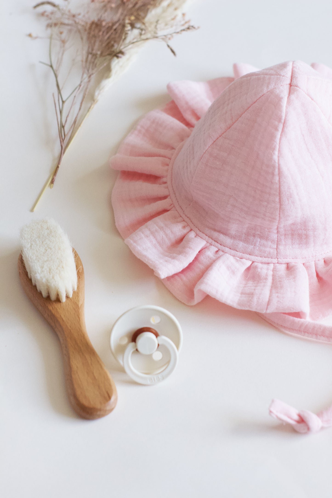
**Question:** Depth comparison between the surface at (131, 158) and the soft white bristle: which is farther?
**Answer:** the surface at (131, 158)

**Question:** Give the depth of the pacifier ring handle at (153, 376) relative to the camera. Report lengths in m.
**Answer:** 0.406 m

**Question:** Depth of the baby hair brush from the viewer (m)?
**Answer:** 0.420 m

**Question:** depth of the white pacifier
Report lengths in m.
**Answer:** 0.396 m

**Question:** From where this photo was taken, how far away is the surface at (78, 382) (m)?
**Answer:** 0.395 m

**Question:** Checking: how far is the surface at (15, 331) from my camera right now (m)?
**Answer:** 0.428 m

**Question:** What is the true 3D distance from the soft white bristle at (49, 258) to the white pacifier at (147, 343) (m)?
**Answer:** 0.082 m

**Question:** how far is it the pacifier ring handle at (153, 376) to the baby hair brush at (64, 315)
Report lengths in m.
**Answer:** 0.067 m

